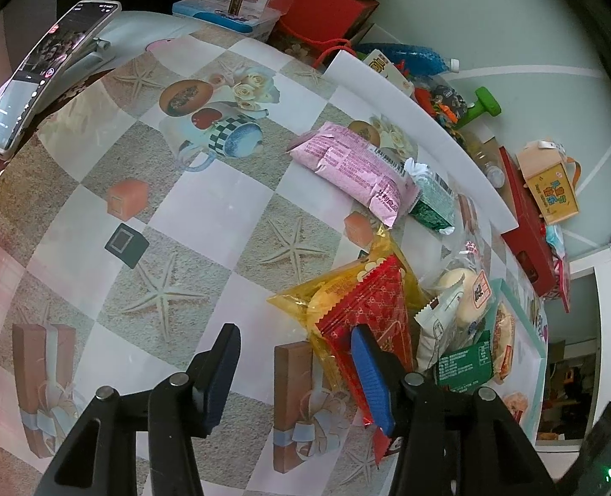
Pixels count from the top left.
**Question:** Is it the point at column 318, row 155 or the point at column 511, row 286 that's closer to the camera? Use a full sentence.
**Answer:** Out of the point at column 318, row 155 and the point at column 511, row 286, closest to the camera is the point at column 318, row 155.

**Question:** Which object has the greater depth, the point at column 319, row 226 or the point at column 190, row 320? Use a full sentence.
**Answer:** When the point at column 319, row 226 and the point at column 190, row 320 are compared by camera distance, the farther is the point at column 319, row 226.

**Question:** Find the depth of the point at column 393, row 385. Measure in metres. Use a full sentence.
**Answer:** The point at column 393, row 385 has a depth from the camera of 0.074 metres.

**Question:** Check whether the distance from the camera to the point at column 466, row 207 is below 0.22 metres. Return a boolean.
**Answer:** False

**Question:** Let me know the depth of the point at column 423, row 349. Measure in metres. Use a full sentence.
**Answer:** From the look of it, the point at column 423, row 349 is 0.164 metres from the camera.

**Question:** Distance, the point at column 466, row 207 to the point at column 393, row 385 in metres? Use a full sentence.
**Answer:** The distance from the point at column 466, row 207 to the point at column 393, row 385 is 0.322 metres.

